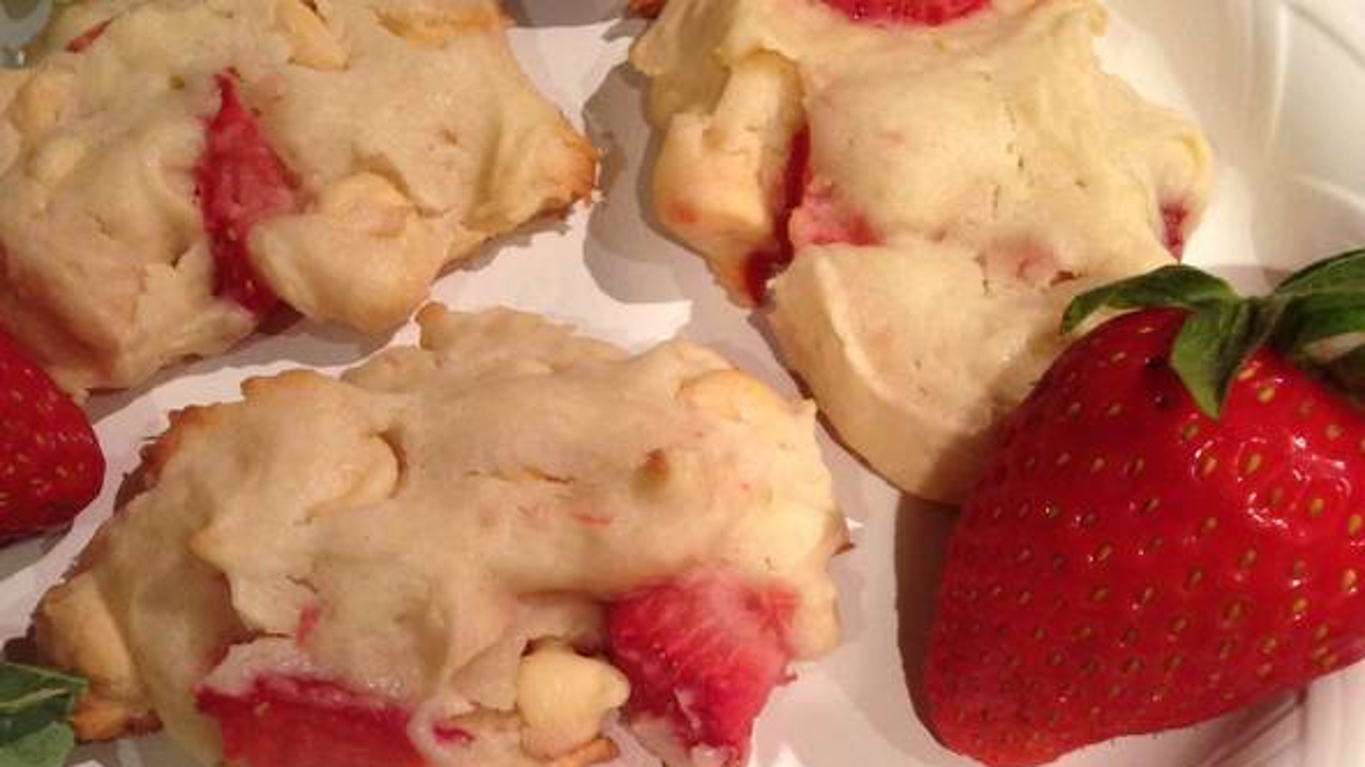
The red strawberry chunk at 239,197 lies at roughly 226 millimeters from the camera.
The estimated depth of the white chocolate chip at 564,698 from the camera is 208 millimeters.
The depth of the strawberry cookie at 458,585 is 203 millimeters.
The range from the camera to the spot at pixel 1102,696 is 203 millimeters.
The spot at pixel 860,199 sits 222 millimeters from the camera.
